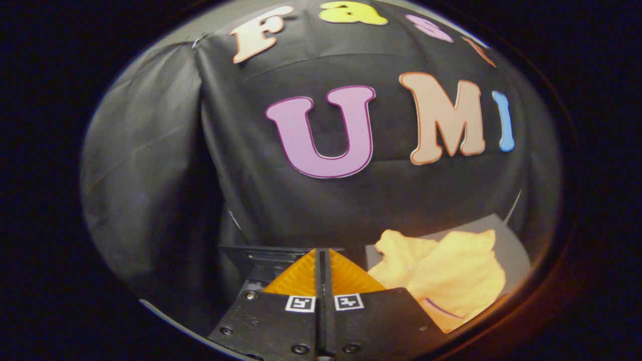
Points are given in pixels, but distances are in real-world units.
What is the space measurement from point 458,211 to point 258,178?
0.76 metres

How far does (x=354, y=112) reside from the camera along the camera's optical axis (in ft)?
1.24

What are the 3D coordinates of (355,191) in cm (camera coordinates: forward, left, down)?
(51.2, -9.6, 1.7)

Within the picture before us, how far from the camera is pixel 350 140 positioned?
42.6cm

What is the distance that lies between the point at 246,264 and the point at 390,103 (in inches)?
25.31

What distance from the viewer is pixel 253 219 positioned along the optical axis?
549mm

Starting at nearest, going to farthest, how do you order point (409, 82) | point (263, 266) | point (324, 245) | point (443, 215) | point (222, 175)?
point (409, 82) < point (263, 266) < point (222, 175) < point (443, 215) < point (324, 245)

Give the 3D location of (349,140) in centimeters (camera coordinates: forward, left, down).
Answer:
(42.6, -6.7, -14.6)

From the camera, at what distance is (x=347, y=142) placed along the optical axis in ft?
1.42

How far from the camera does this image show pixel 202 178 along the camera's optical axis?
400 millimetres

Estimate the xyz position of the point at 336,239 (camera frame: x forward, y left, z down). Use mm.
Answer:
(622, -48, 238)

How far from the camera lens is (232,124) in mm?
419

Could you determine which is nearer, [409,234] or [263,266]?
[263,266]

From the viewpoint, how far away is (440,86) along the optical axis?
0.27 meters

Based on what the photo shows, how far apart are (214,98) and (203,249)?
55.7 centimetres

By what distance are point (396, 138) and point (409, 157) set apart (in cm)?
7.3

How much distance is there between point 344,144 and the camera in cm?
43.9

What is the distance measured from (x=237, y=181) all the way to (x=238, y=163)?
6.7 centimetres

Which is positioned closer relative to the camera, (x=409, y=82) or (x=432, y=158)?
(x=409, y=82)

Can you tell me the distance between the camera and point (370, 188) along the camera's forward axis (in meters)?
0.49

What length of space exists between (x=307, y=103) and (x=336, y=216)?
432 mm

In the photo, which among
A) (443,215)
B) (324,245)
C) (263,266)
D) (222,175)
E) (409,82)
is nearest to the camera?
(409,82)
